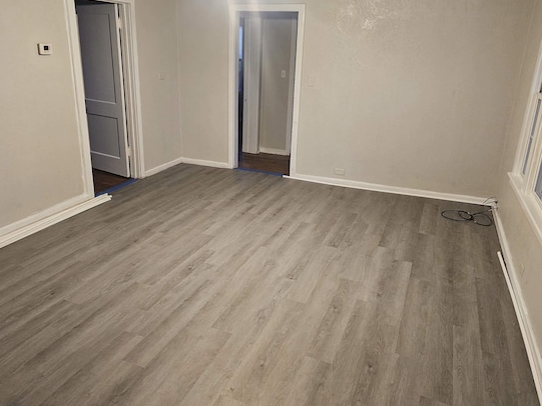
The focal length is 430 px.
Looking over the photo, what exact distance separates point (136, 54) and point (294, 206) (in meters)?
2.60

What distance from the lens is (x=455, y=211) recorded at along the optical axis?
470 cm

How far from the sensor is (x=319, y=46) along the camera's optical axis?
505 cm

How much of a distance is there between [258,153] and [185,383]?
16.6 feet

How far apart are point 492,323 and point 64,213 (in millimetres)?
3803

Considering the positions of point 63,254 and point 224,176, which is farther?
point 224,176

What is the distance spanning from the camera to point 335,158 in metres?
5.41

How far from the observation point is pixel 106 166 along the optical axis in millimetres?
5585

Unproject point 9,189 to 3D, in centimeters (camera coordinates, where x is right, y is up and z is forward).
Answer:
(-228, 12, 366)

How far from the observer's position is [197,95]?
19.1 feet

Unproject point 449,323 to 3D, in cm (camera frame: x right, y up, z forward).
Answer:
(115, -78, 281)

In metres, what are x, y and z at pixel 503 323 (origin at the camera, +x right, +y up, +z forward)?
(1.51, -0.78, 2.84)

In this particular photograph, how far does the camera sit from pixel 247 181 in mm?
5508

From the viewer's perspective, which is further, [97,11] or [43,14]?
[97,11]

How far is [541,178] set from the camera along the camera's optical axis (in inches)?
129

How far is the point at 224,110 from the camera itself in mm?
5771

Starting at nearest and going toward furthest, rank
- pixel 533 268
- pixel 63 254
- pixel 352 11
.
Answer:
pixel 533 268, pixel 63 254, pixel 352 11

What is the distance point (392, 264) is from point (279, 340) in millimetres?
1369

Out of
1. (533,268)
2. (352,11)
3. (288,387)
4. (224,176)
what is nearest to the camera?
(288,387)

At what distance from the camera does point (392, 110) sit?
4986mm

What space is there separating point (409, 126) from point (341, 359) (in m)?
3.31

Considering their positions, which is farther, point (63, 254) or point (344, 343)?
point (63, 254)

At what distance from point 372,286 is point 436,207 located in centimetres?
201
